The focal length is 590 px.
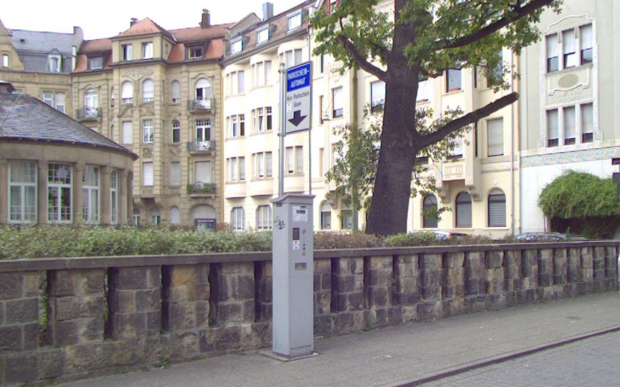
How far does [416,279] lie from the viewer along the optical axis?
870 centimetres

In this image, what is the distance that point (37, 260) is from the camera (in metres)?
5.23

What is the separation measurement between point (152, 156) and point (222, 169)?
655cm

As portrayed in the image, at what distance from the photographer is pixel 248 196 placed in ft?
160

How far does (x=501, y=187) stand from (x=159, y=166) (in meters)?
31.6

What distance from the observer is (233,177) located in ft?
164

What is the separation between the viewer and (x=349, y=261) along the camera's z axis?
7794 mm

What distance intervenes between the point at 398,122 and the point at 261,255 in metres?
9.55

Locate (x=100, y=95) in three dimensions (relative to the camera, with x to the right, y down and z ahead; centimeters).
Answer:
(-1990, -894, 5599)

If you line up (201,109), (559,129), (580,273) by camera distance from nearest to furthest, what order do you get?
(580,273), (559,129), (201,109)

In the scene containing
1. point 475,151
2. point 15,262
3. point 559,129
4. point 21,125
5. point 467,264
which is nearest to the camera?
point 15,262

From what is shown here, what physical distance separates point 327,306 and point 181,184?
47.0 m

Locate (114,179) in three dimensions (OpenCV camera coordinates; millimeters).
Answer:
(-9261, -643, 27816)

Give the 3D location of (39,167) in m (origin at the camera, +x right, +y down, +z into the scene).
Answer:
(-11.17, -1.02, 24.19)

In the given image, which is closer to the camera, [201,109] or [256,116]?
[256,116]

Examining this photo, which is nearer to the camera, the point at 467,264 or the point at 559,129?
the point at 467,264

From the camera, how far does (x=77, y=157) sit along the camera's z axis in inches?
986

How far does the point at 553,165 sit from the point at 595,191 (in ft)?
10.1

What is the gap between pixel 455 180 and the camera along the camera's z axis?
3354 cm

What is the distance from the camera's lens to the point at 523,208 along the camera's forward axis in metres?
31.1

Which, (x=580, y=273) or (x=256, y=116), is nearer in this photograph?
(x=580, y=273)

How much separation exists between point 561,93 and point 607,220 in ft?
21.2

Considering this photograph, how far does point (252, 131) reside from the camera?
47.9 meters
